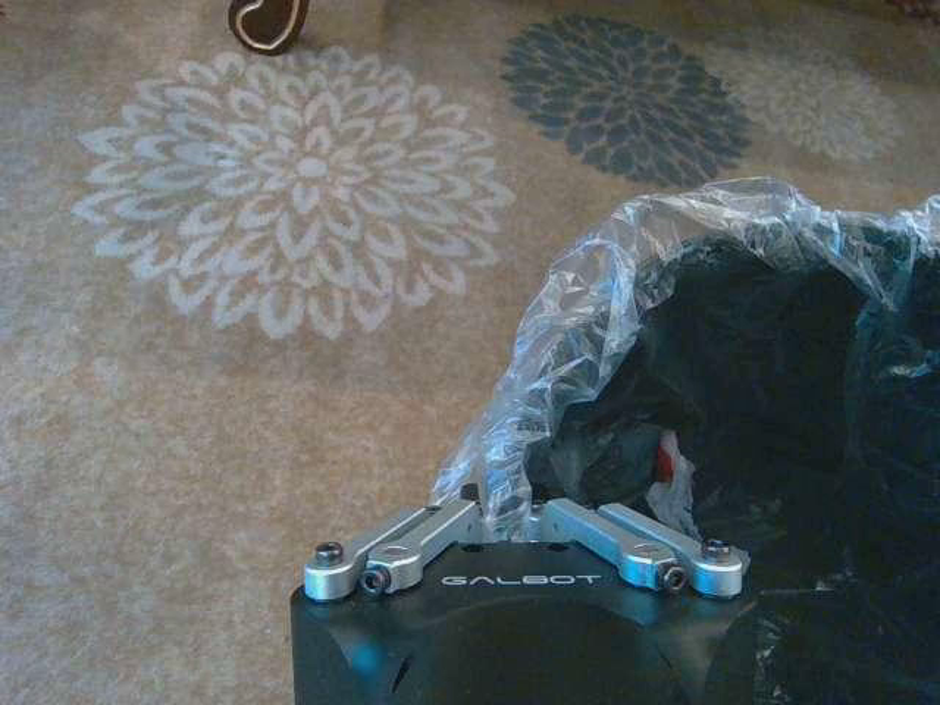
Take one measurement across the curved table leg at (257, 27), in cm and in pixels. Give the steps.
Actual size: about 8.7 cm
Endpoints: (229, 27), (301, 27)
Size in pixels = 301 - 229 = 72 px
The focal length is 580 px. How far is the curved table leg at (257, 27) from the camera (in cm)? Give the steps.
Distance from the camera = focal length * actual size / size in pixels = 580 * 8.7 / 72 = 70.1 cm
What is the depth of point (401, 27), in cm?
80.6
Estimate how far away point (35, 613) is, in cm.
39.0
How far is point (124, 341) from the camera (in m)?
0.498
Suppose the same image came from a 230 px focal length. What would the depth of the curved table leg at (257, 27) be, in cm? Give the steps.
Distance from the camera = focal length * actual size / size in pixels = 230 * 8.7 / 72 = 27.8 cm
